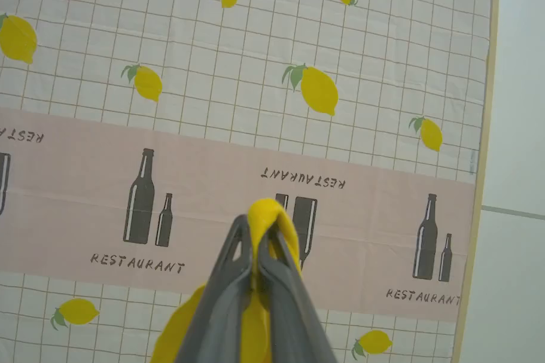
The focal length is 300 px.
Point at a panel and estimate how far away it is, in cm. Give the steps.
Position in the image: (99, 178)
Edge pixels: (150, 288), (173, 135)
Size in the image = √((173 − 150)² + (288 − 135)²) = 155 px
Real size ≈ 29.3 cm
Distance from the camera = focal length × real size ÷ size in the image = 300 × 29.3 ÷ 155 = 56.7 cm
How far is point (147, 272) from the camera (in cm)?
55.6
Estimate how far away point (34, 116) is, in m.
0.538
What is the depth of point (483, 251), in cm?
80.7
